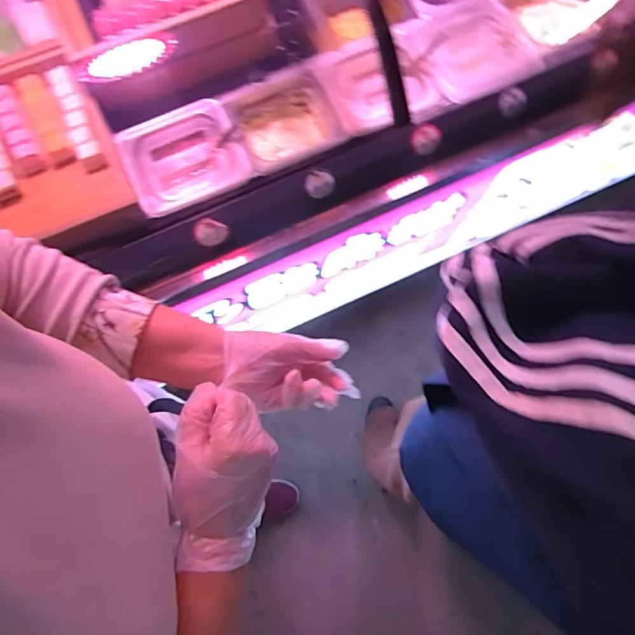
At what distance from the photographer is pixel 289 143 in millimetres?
840

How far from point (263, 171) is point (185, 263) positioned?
0.193 meters

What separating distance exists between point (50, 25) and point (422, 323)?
46.62 inches

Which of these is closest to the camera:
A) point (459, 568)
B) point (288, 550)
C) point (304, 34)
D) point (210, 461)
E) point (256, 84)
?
point (210, 461)

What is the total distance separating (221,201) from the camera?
716 mm

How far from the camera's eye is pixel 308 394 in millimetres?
472

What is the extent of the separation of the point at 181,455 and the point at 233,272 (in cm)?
43.8

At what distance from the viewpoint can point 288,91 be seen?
2.658 ft

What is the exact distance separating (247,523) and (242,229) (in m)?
0.484

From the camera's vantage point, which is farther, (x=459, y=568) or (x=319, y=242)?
(x=459, y=568)

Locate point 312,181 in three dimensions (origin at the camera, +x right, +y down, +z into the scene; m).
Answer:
(-0.007, -0.212, 0.728)

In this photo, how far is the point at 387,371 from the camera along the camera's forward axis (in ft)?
5.068

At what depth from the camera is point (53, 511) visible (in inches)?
10.20

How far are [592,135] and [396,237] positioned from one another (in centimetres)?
43.7

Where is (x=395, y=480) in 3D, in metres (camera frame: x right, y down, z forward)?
(0.170, 0.355, 1.026)

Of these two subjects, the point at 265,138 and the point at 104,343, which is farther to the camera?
the point at 265,138

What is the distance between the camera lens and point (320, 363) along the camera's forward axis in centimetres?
51.9

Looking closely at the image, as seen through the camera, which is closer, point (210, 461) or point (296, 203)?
point (210, 461)

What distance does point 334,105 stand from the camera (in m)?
0.814

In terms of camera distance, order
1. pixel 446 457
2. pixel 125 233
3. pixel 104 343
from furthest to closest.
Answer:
pixel 125 233
pixel 446 457
pixel 104 343

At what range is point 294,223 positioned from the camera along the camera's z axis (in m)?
0.771

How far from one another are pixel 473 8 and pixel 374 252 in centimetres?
46.6

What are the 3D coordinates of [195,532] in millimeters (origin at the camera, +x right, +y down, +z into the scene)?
(-93, 163, 357)
